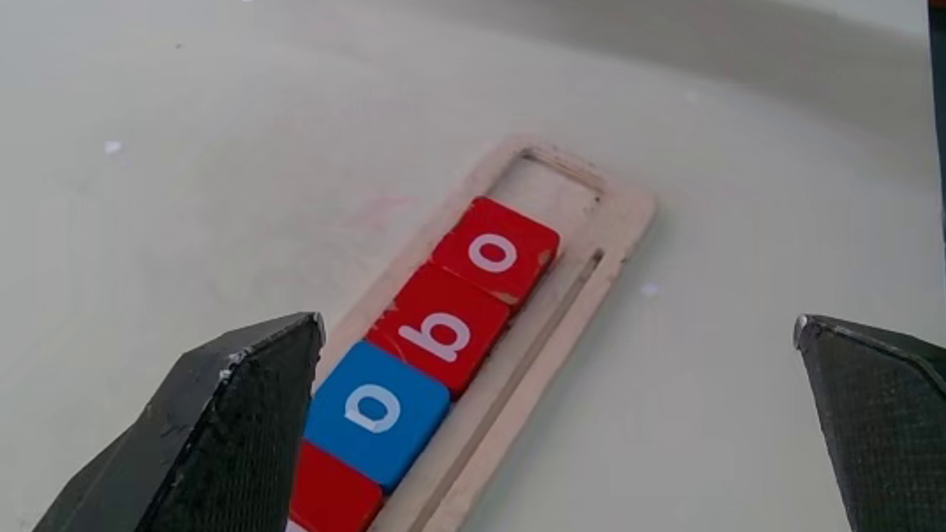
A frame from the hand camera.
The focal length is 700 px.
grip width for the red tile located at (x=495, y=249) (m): 0.030
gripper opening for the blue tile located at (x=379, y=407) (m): 0.032
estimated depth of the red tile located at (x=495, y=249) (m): 0.213
